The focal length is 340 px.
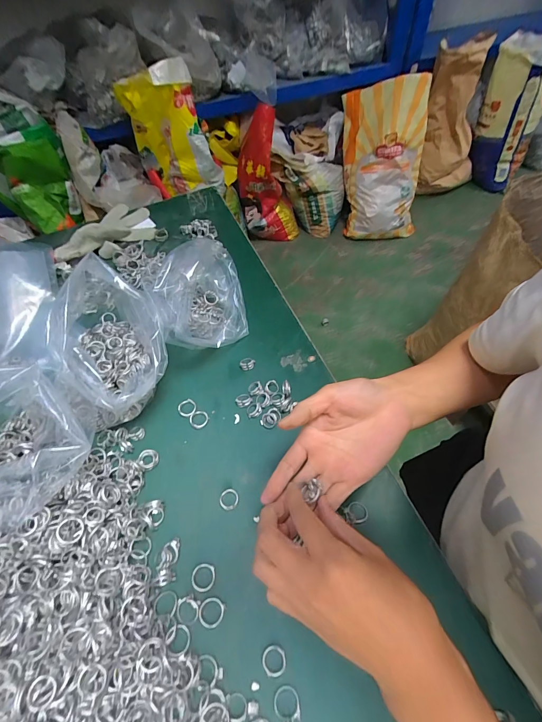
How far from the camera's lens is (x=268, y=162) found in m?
1.474

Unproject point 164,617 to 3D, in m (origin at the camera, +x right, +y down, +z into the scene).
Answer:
(-0.096, 0.231, 0.302)

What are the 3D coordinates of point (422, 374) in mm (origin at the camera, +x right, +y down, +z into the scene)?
(151, 14, 334)

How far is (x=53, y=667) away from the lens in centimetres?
26.9

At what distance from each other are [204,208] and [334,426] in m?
0.548

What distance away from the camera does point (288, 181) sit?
1.678m

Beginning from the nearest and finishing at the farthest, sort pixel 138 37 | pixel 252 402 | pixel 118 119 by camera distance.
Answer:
1. pixel 252 402
2. pixel 138 37
3. pixel 118 119

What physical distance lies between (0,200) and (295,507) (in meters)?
1.574

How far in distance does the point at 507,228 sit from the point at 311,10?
1.482 metres

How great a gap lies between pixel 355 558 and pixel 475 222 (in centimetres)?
205.3

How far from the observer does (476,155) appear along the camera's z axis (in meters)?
1.899

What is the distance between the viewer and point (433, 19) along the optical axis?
57.57 inches

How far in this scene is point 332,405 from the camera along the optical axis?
0.287 m

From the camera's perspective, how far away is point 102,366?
1.315 ft

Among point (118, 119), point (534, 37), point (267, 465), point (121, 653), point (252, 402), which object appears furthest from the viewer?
point (534, 37)

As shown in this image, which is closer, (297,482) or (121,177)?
(297,482)

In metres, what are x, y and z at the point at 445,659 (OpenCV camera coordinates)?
(0.097, 0.166, 0.187)

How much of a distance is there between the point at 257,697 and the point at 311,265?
5.389ft

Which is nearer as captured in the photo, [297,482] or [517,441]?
[517,441]

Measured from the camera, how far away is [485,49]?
4.634 feet

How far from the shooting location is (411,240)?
175.2cm

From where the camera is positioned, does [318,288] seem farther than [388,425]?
Yes

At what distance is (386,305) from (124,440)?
1.332 metres
